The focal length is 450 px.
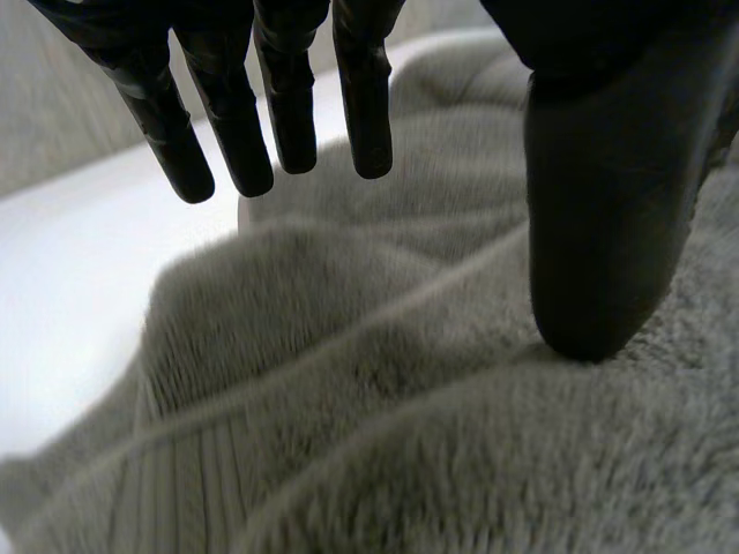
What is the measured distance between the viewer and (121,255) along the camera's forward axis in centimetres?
37.0

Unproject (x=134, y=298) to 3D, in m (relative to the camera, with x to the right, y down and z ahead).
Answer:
(-0.171, 0.013, 0.326)

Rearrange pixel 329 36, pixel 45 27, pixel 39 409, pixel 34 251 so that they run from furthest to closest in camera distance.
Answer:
pixel 329 36 → pixel 45 27 → pixel 34 251 → pixel 39 409

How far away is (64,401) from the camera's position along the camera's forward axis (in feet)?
0.863

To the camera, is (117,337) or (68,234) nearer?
(117,337)

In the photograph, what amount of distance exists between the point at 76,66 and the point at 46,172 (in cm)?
12.9

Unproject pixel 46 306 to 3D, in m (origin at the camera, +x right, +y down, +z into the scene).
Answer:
(-0.236, 0.019, 0.328)

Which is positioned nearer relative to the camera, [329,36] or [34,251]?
[34,251]

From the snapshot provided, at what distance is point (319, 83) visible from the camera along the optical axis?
2.294 ft

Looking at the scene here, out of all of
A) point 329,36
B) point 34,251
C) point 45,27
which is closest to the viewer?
point 34,251

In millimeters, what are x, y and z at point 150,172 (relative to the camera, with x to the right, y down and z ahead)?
(-242, -120, 497)

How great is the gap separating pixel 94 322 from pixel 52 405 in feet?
0.219

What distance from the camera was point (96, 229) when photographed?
0.410 metres

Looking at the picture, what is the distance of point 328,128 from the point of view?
502mm

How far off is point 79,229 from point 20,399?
19.8 cm

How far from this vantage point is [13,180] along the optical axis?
0.514 metres

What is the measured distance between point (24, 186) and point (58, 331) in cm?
32.1

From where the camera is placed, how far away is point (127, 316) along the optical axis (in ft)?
1.024

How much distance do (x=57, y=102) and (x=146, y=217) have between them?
9.49 inches

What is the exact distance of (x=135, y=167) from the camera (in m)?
0.520

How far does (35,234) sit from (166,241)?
0.471 feet

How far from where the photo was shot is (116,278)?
1.134 ft

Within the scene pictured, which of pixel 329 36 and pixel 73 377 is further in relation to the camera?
pixel 329 36
